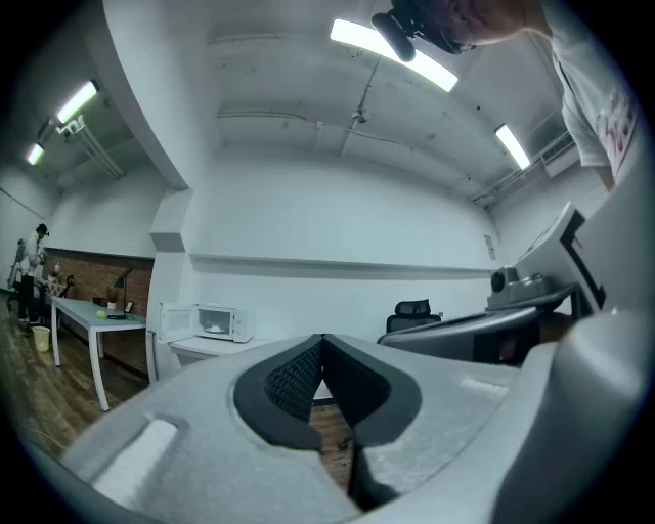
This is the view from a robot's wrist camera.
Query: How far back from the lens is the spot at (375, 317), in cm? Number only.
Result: 161.9
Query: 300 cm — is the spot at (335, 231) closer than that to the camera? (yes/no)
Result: yes
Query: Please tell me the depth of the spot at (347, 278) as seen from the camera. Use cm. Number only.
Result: 168.2
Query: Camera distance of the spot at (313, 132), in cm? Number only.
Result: 173.1
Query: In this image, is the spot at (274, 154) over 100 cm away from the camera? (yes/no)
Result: yes
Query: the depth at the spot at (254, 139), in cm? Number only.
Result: 174.3
